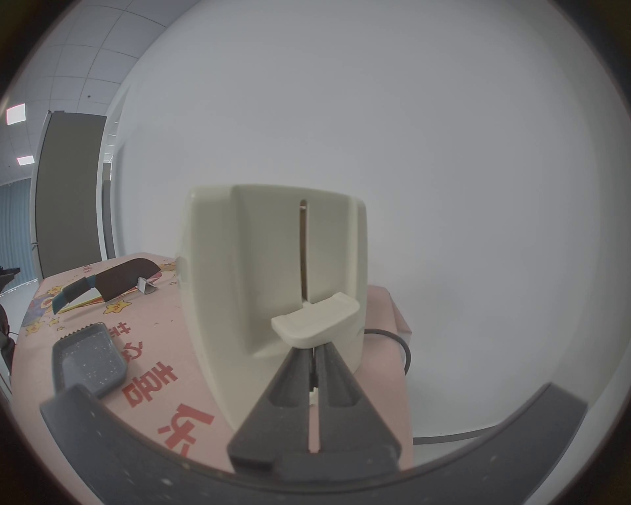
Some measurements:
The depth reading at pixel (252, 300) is 78 mm.
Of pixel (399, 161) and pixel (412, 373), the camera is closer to pixel (399, 161).
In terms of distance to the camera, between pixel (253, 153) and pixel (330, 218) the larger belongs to pixel (253, 153).
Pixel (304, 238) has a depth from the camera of 96 mm.
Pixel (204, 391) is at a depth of 111 mm.
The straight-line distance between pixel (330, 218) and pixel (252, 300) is 65 mm.
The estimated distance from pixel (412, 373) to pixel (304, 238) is 525 mm.
